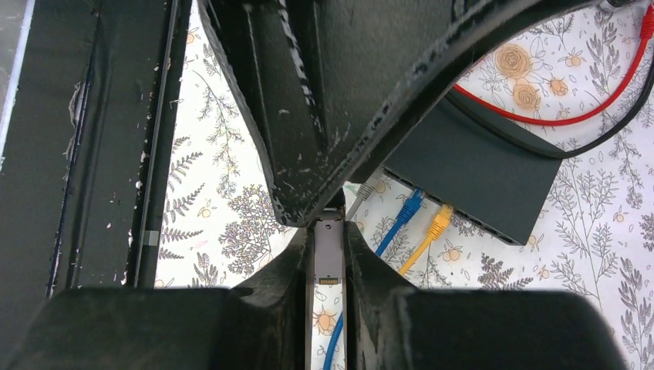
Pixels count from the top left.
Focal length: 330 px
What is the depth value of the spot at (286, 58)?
89 mm
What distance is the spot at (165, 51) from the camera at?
324 mm
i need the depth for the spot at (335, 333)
288 mm
